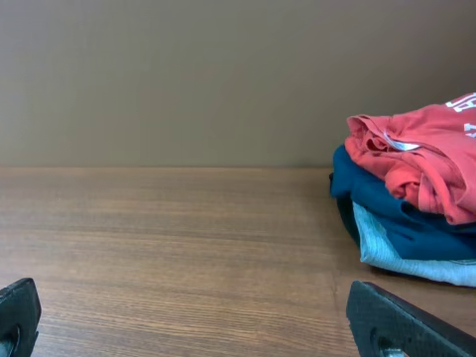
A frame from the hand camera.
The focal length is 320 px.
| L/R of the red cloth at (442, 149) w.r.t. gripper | right |
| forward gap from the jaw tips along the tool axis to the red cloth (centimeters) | 25 |
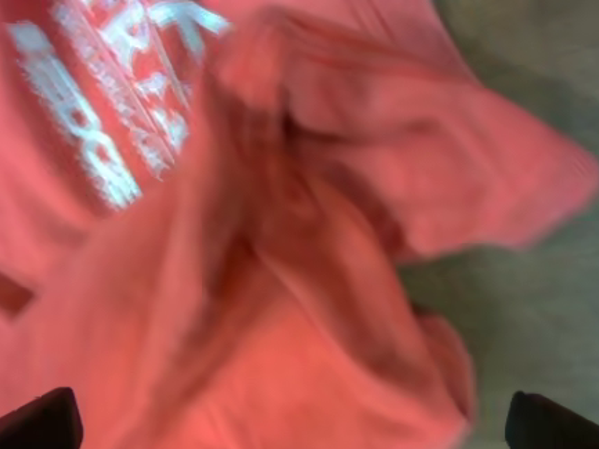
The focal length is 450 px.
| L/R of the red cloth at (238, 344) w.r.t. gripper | left |
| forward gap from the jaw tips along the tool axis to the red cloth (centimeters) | 7 |
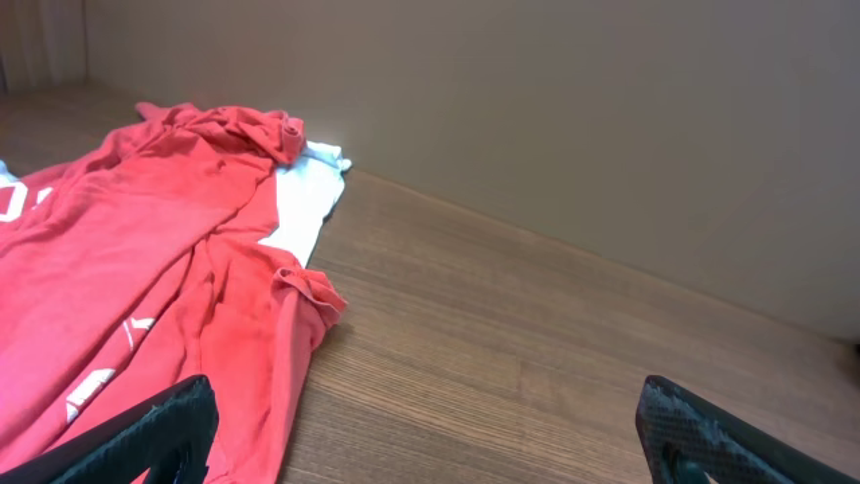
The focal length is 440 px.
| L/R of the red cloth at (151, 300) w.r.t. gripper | left |
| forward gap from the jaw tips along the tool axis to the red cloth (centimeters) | 15 |
